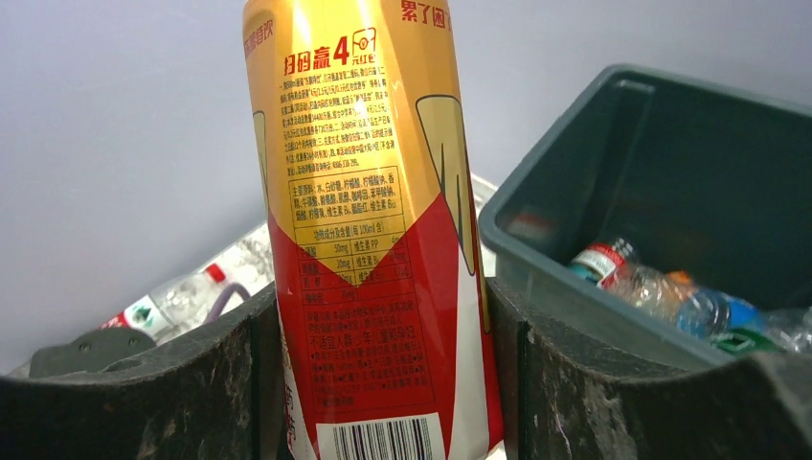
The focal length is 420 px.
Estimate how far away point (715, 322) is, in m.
0.41
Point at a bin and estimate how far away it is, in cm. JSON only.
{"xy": [669, 163], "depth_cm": 43.3}
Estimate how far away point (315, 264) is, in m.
0.10
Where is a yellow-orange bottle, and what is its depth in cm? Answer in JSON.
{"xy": [390, 369], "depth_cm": 9.7}
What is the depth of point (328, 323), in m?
0.10
